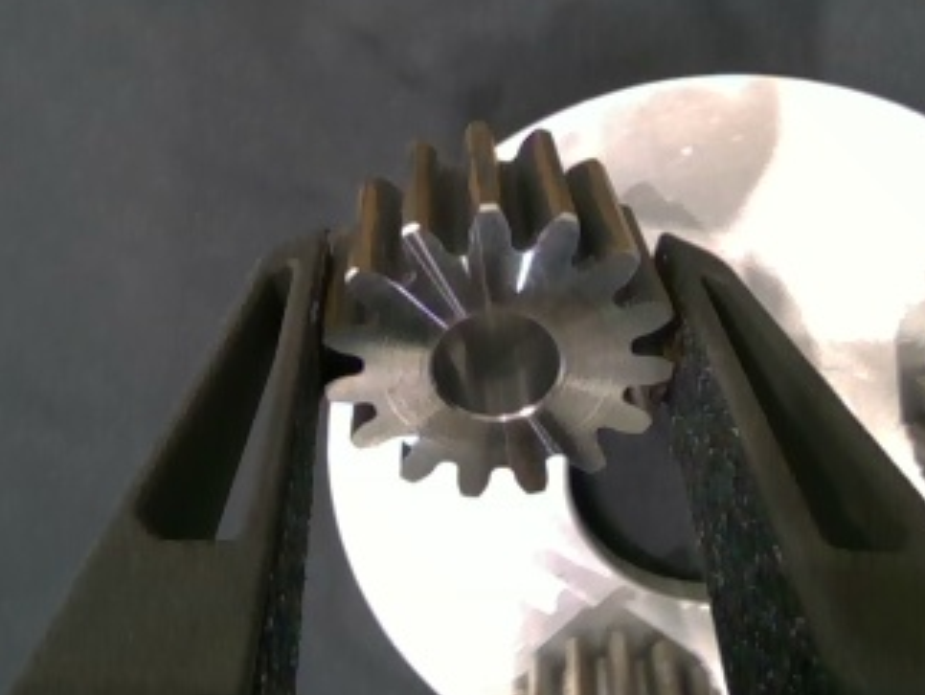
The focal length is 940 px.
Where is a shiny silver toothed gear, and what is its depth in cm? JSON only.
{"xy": [498, 302], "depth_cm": 10.7}
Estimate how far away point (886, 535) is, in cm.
8.0
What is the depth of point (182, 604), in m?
0.071
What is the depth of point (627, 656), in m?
0.170
